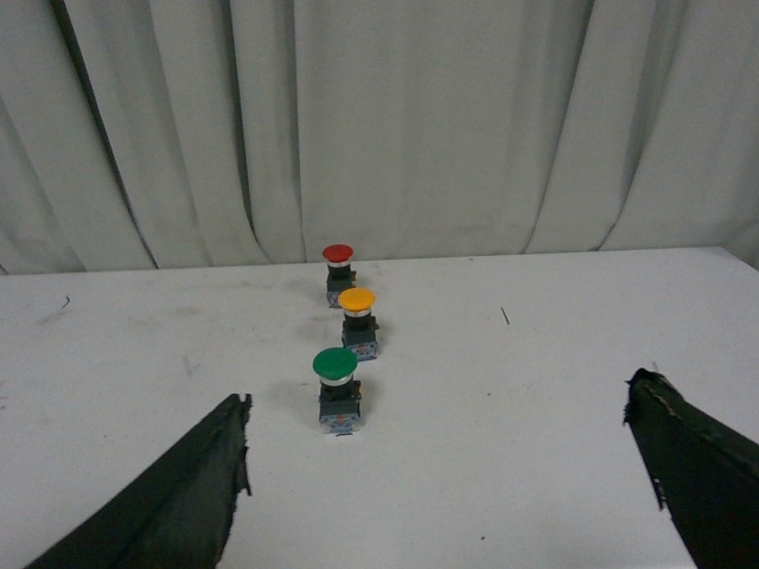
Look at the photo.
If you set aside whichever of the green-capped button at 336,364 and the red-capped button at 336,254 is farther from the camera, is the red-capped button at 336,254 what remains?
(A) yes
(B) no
B
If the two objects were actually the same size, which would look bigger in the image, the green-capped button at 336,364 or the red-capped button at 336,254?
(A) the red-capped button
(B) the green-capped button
B
